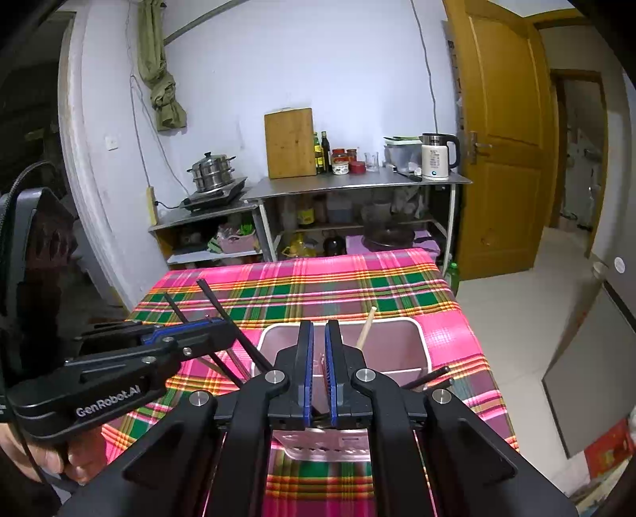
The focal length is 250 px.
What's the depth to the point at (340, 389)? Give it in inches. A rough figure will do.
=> 3
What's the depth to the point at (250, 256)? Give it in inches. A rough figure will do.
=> 54
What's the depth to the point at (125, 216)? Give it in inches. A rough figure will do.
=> 41
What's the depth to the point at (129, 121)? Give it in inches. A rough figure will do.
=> 37
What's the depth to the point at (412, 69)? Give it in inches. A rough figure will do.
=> 43
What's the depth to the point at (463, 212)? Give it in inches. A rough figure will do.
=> 48
